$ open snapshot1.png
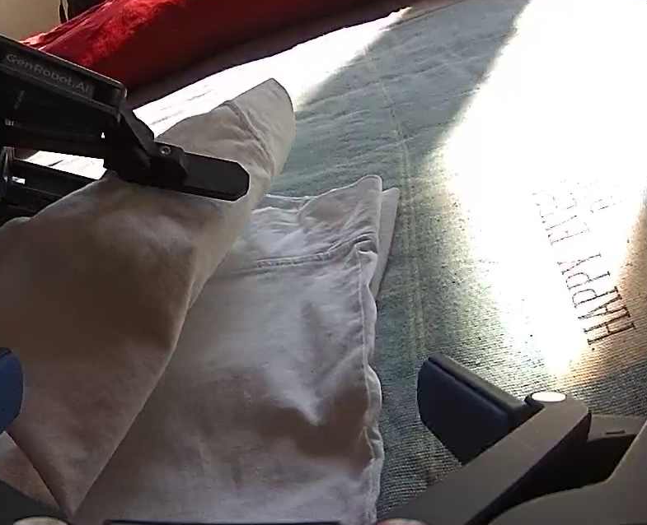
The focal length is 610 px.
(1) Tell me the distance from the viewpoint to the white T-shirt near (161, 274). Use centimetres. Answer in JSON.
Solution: {"value_cm": 21.3}
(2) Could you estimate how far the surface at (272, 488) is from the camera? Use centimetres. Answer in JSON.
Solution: {"value_cm": 23.0}
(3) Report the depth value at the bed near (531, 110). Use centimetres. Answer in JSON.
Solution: {"value_cm": 41.6}
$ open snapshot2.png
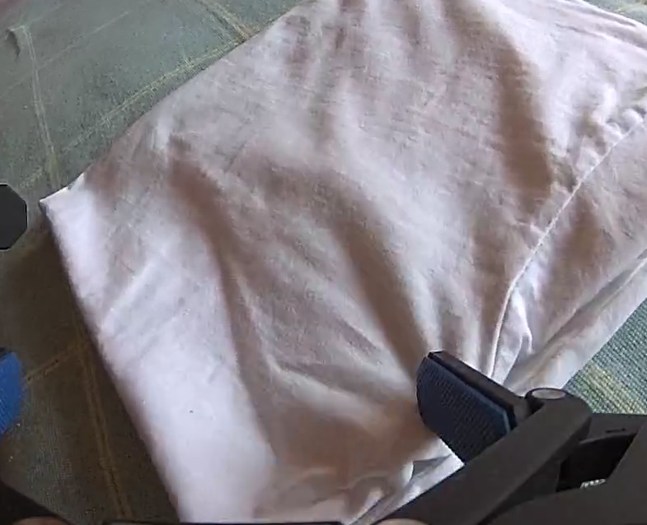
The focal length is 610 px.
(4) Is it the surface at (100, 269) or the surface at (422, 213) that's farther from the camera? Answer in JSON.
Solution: {"value": "surface at (100, 269)"}
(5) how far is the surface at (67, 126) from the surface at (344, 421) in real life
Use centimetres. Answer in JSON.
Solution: {"value_cm": 34.7}
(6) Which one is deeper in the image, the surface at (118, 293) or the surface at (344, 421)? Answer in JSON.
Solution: {"value": "surface at (118, 293)"}
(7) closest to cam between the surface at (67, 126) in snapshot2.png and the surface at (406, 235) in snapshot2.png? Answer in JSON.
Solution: {"value": "surface at (406, 235) in snapshot2.png"}
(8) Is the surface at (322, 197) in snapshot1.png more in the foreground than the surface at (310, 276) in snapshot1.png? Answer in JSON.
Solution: {"value": false}
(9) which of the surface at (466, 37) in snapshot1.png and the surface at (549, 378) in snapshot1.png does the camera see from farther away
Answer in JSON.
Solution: {"value": "surface at (466, 37) in snapshot1.png"}
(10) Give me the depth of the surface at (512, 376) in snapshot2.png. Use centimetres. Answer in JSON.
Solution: {"value_cm": 17.8}
